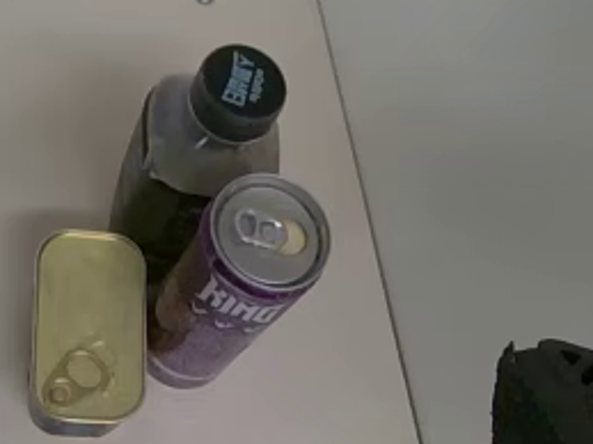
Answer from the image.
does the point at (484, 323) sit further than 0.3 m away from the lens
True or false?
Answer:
true
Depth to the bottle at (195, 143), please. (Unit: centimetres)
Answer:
40.8 cm
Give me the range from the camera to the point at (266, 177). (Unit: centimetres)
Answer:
39.4 cm
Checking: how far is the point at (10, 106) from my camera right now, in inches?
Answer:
21.0 in
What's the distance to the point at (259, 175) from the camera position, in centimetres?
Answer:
39.4 cm
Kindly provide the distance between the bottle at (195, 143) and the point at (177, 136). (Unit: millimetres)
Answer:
10 mm
